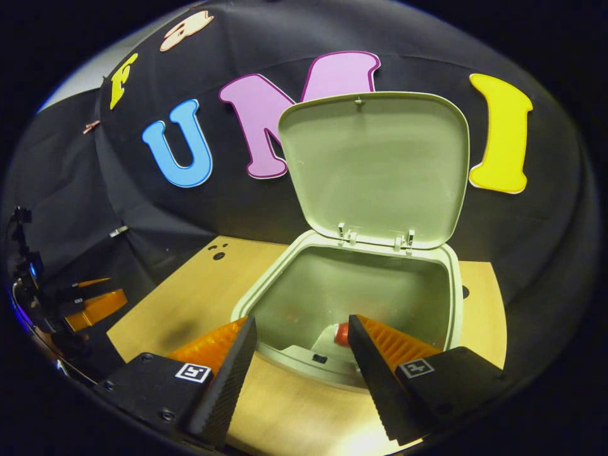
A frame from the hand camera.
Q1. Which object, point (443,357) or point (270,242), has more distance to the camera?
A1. point (270,242)

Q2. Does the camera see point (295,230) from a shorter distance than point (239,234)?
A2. yep

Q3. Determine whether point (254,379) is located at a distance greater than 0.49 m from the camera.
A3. nope

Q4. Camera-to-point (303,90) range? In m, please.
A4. 0.302 m

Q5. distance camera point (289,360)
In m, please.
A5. 0.128 m

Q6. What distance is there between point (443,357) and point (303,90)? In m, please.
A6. 0.442 m

